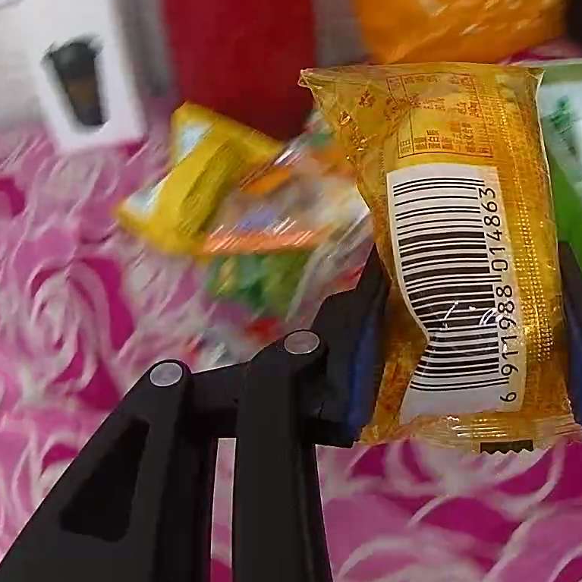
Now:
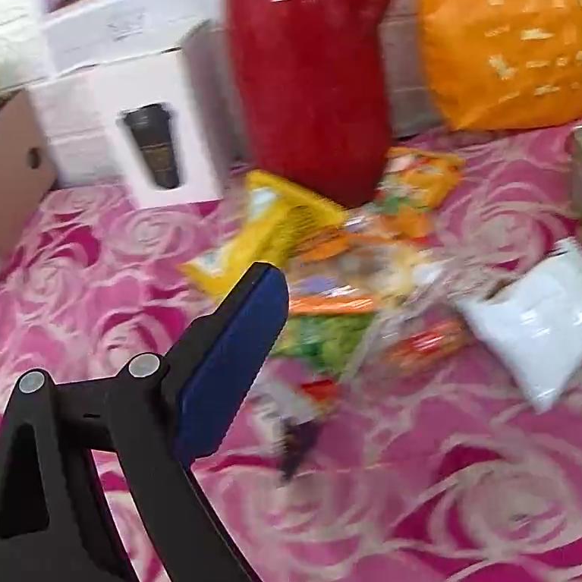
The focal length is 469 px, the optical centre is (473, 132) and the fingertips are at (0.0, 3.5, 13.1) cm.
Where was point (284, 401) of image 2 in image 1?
[231, 343]
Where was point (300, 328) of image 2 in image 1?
[242, 268]
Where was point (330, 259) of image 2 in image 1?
[267, 195]
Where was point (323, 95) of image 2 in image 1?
[252, 27]
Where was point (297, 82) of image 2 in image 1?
[226, 13]
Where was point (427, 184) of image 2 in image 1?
[357, 118]
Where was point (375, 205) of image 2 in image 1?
[306, 138]
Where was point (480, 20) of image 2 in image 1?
out of view
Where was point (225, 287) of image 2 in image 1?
[158, 230]
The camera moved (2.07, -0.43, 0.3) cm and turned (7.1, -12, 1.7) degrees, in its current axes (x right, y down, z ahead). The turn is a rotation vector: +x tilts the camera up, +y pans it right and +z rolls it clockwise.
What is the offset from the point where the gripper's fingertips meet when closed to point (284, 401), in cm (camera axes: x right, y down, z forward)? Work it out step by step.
In image 1: (231, 343)
Lens distortion: too large to triangulate
Depth: about 19.6 cm
Right of the camera: about -9.6 cm
Down from the camera: about 13.7 cm
Offset = (right, down, depth) - fingertips = (-9.6, 13.7, 19.6) - (0.0, 3.5, 13.1) = (-9.6, 10.2, 6.5) cm
If I closed now, would that point be between the fingertips? no
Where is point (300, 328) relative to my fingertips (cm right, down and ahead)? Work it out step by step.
In image 1: (242, 268)
Lens distortion: too large to triangulate
Depth: about 24.5 cm
Right of the camera: about -10.2 cm
Down from the camera: about 11.6 cm
Offset = (right, down, depth) - fingertips = (-10.2, 11.6, 24.5) - (0.0, 3.5, 13.1) = (-10.2, 8.1, 11.4) cm
If I closed now, would that point be between the fingertips? no
